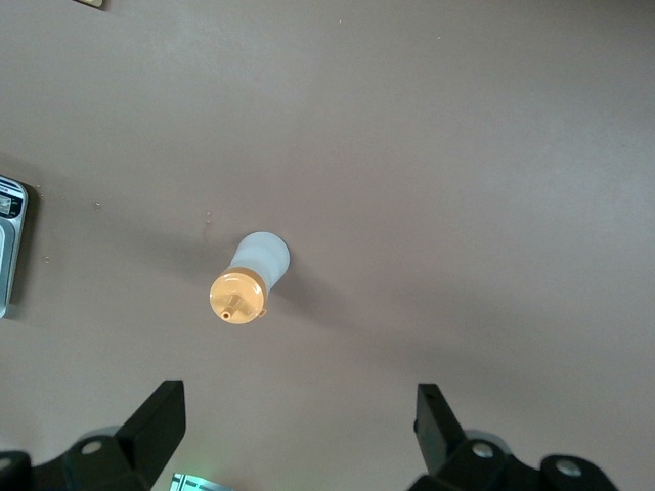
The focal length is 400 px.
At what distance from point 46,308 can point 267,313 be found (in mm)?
324

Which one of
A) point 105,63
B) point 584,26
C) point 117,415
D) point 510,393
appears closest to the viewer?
point 584,26

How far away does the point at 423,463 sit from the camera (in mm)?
597

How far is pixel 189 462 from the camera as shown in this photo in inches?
24.33

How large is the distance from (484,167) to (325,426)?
0.430m

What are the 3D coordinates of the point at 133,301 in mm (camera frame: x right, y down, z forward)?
(-279, 77, 559)

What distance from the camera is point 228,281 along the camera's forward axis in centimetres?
37.6

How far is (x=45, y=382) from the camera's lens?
596 mm

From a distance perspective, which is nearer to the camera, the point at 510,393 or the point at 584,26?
the point at 584,26

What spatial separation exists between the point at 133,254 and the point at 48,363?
0.752 ft

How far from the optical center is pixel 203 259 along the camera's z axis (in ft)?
1.772

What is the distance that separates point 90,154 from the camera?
1.689 feet

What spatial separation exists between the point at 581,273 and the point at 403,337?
25.0 cm

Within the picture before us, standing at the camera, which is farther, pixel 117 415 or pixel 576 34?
pixel 117 415

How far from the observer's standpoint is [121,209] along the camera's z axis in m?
0.529

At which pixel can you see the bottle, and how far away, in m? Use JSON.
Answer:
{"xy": [250, 278], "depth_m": 0.379}

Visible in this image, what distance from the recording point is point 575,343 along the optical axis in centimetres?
54.2

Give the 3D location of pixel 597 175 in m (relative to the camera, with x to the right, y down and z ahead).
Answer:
(0.334, -0.090, 0.491)
